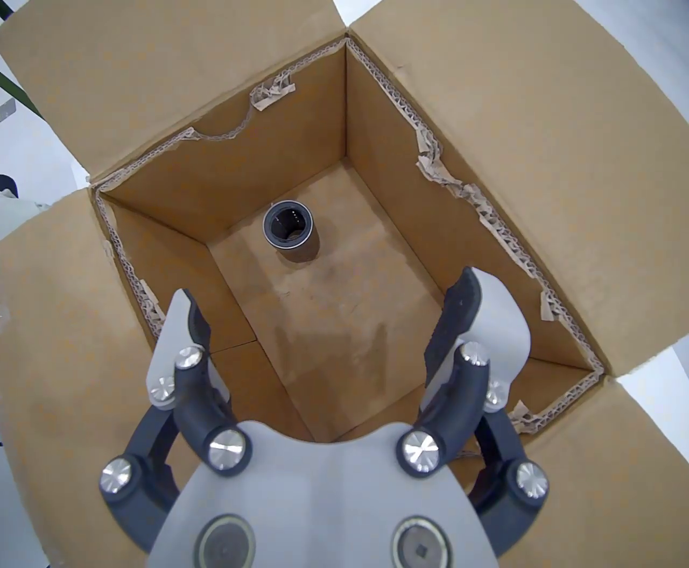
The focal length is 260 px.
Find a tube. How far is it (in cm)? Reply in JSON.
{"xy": [288, 225], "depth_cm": 28.6}
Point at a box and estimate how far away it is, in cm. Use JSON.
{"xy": [484, 134], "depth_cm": 15.7}
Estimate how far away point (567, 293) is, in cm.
14.4
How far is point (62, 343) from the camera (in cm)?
15.5
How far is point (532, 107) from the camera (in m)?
0.149
